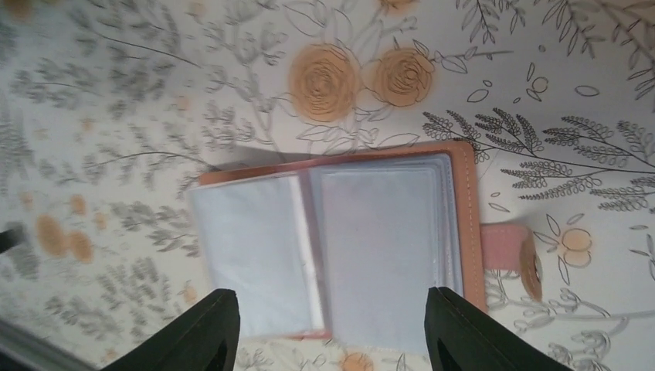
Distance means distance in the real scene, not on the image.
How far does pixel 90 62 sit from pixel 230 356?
0.789 feet

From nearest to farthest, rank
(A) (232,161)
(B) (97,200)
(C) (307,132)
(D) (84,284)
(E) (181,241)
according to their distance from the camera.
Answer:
(C) (307,132) < (A) (232,161) < (E) (181,241) < (B) (97,200) < (D) (84,284)

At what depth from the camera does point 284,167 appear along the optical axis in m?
0.187

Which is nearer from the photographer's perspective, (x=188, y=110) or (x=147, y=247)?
(x=188, y=110)

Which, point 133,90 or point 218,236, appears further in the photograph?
point 133,90

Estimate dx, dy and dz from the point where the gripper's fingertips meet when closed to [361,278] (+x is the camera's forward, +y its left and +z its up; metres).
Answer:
(0.087, -0.016, -0.016)

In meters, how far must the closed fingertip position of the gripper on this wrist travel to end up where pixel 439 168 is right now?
0.090

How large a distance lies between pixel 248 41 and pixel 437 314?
0.538ft

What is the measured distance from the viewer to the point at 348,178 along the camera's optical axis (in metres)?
0.174

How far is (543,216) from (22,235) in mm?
420

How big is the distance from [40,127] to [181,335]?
299mm

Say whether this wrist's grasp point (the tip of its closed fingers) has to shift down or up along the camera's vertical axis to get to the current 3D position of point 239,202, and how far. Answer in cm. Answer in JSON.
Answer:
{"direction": "up", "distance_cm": 2.6}

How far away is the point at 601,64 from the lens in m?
0.126

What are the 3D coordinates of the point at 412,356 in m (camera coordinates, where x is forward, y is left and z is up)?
(0.182, -0.046, -0.093)

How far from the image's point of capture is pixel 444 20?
143 mm

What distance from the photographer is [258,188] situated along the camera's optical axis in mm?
178

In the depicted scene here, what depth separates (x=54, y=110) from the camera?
256 millimetres

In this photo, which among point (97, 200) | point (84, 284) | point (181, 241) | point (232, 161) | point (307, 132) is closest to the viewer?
point (307, 132)

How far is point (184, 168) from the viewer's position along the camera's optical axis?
8.53 inches

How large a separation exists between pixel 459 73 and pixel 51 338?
435 mm

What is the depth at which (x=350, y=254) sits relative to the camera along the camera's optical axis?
0.600ft

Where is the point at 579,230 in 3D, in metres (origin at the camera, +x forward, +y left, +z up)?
(0.140, -0.107, -0.018)

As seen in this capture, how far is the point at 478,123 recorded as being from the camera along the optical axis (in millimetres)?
146

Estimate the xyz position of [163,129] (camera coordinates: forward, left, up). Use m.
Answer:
(0.217, 0.109, 0.039)

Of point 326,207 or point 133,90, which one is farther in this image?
point 133,90

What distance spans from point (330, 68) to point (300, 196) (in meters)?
0.069

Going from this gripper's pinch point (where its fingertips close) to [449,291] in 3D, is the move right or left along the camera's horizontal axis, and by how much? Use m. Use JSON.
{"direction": "right", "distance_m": 0.029}
